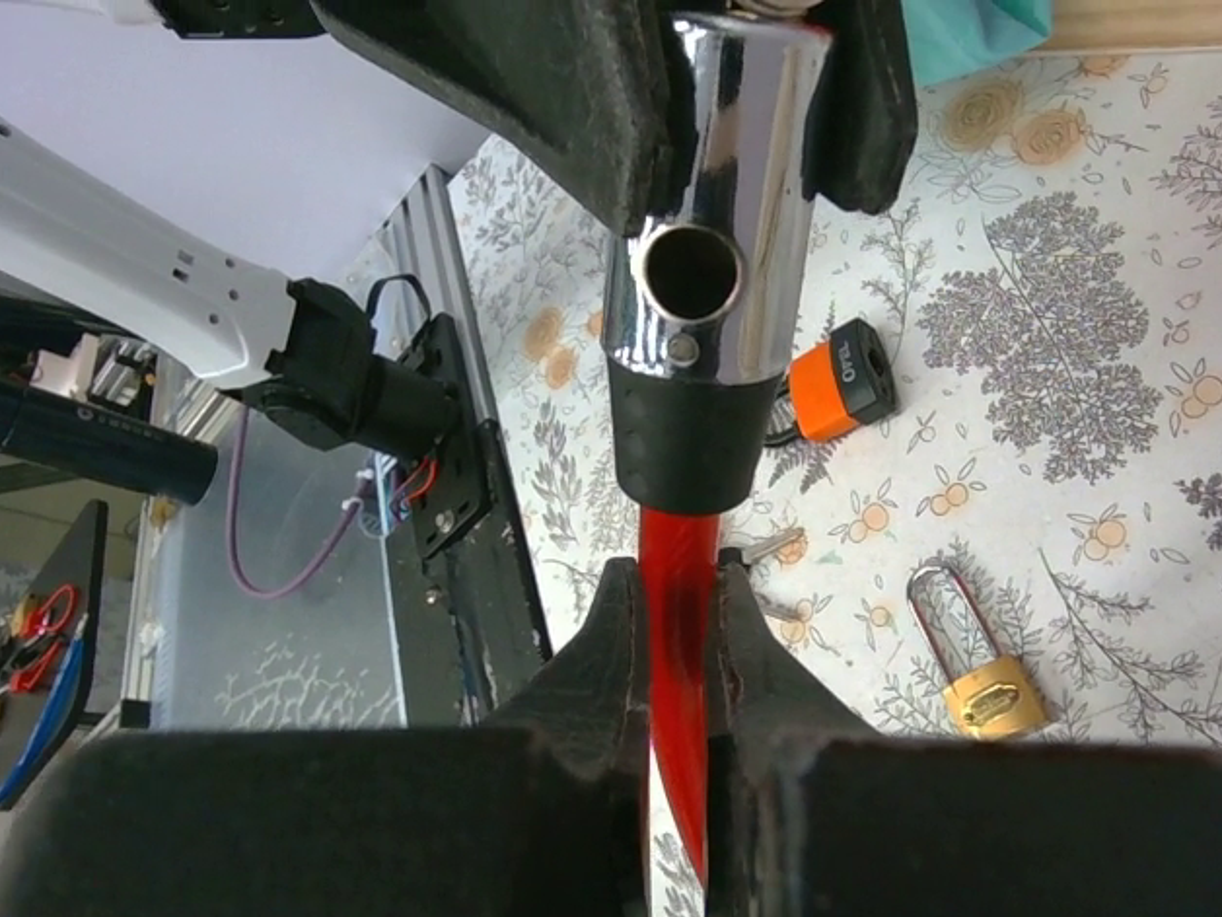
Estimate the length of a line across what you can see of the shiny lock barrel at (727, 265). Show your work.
Physical size: about 2.3 cm
Opposite edges: (609, 249), (802, 276)
Apparent size = sqrt((802 - 609)^2 + (276 - 249)^2) = 195 px
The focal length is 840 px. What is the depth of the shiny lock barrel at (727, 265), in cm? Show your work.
Distance from the camera = focal length * physical size / apparent size = 840 * 2.3 / 195 = 9.9 cm
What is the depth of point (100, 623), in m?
1.079
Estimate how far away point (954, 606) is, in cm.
32.7
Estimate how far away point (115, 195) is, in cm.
41.3
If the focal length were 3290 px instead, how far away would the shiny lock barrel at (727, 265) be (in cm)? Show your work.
Distance from the camera = focal length * physical size / apparent size = 3290 * 2.3 / 195 = 38.8 cm
